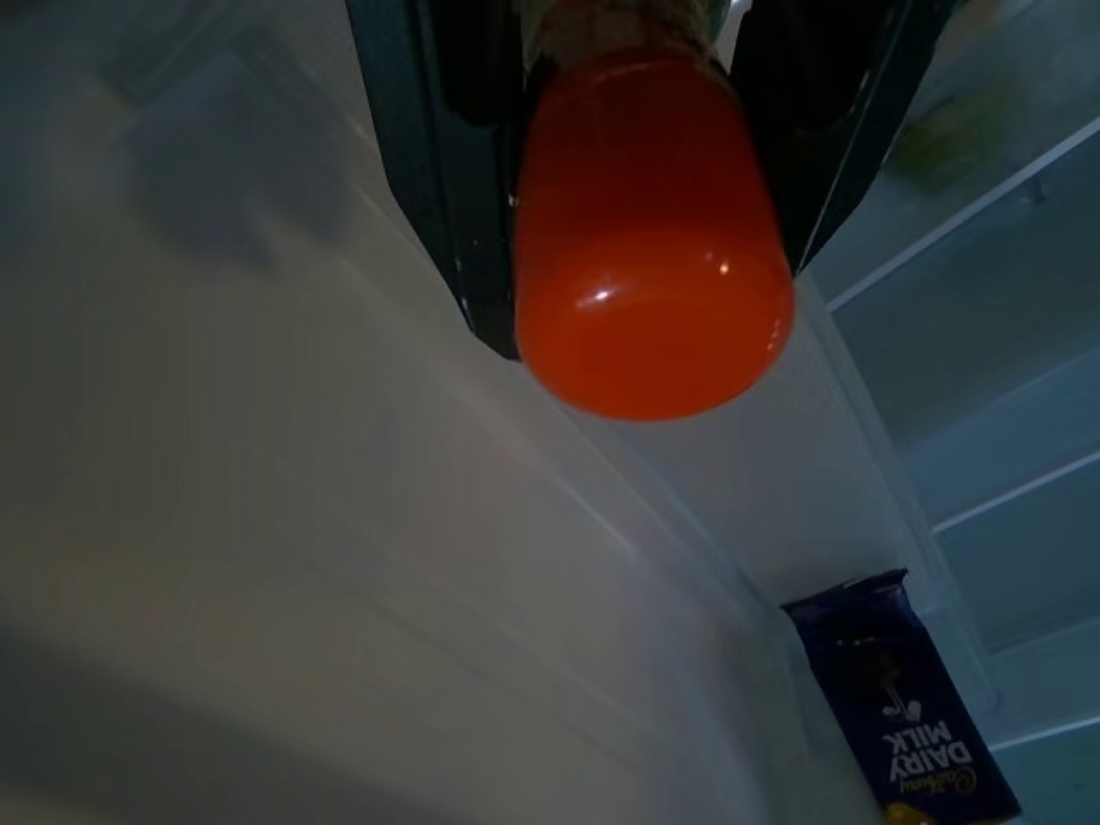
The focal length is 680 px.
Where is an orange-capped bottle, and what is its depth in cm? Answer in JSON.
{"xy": [650, 241], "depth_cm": 6.2}
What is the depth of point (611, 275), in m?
0.06
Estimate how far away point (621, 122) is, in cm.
6.5
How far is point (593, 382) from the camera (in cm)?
7.2
